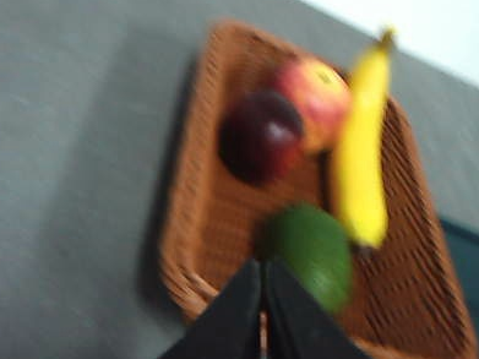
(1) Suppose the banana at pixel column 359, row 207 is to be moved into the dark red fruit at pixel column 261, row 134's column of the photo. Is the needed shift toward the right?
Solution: no
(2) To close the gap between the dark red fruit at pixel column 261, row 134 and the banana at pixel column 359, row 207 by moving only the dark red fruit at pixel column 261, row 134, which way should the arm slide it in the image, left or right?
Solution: right
